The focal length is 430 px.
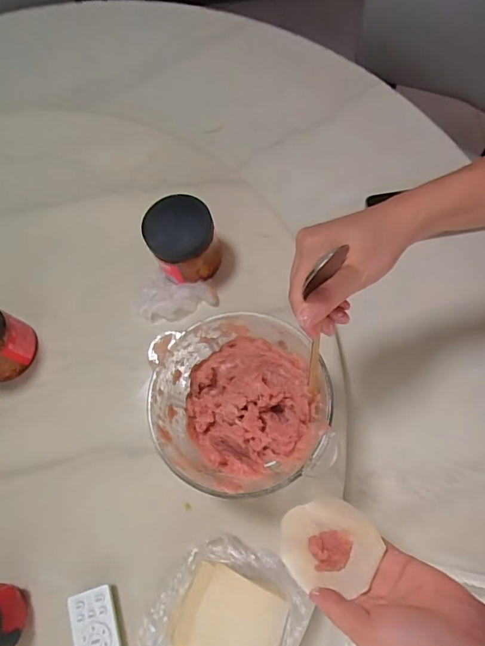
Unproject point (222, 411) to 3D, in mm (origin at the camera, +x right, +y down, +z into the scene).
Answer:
(-22, 96, 470)

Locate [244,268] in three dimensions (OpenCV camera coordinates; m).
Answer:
(0.003, -0.073, 0.578)

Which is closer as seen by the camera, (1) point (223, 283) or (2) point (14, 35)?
(1) point (223, 283)

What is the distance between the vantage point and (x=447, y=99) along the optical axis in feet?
3.221

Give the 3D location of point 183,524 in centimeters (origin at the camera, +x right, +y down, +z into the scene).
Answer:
(-6.5, 22.4, 47.9)

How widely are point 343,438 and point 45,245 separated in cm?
49.8

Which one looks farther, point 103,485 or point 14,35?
point 14,35

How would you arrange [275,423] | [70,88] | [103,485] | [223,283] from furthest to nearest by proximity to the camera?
1. [70,88]
2. [223,283]
3. [103,485]
4. [275,423]

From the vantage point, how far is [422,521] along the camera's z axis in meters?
0.493

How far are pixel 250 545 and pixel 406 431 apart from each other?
23.5cm

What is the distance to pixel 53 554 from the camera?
49.8 centimetres

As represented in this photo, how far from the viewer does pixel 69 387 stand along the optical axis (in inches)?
21.72

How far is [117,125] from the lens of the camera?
0.668 meters

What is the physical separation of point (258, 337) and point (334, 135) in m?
0.410

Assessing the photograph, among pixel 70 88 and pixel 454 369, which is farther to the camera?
pixel 70 88

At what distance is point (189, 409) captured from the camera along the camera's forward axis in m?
0.482

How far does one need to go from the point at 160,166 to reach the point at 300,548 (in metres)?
0.532

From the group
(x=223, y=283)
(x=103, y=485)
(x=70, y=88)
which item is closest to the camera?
(x=103, y=485)

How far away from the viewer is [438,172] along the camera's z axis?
0.671 meters

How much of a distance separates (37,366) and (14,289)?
0.130 m

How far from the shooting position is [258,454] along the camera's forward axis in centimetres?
47.2

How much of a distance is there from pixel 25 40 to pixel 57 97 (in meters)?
0.127

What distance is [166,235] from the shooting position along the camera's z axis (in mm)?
510
